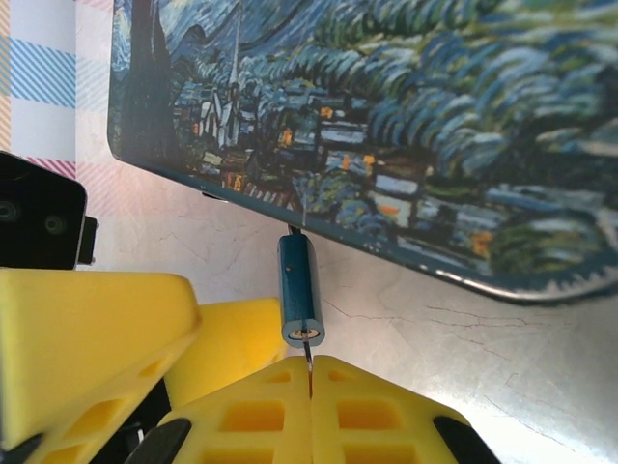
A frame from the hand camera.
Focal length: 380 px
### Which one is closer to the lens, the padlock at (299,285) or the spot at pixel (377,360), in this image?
The padlock at (299,285)

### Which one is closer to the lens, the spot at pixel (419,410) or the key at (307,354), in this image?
The spot at pixel (419,410)

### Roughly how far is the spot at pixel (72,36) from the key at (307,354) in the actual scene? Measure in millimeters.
738 mm

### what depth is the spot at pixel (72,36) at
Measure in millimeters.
616 mm

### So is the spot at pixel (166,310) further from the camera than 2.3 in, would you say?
Yes

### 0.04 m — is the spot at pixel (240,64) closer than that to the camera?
No

